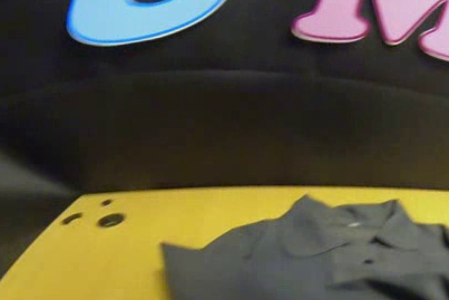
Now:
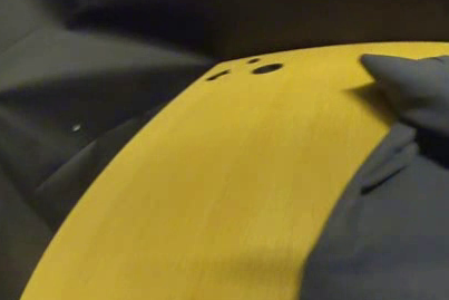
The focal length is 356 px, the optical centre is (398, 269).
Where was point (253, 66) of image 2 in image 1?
[102, 212]
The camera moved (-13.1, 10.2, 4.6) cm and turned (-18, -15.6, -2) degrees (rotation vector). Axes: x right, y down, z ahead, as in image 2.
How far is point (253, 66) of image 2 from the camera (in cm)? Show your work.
Same point in image 1: (102, 212)
Lens distortion: too large to triangulate
Estimated depth ≈ 49.4 cm
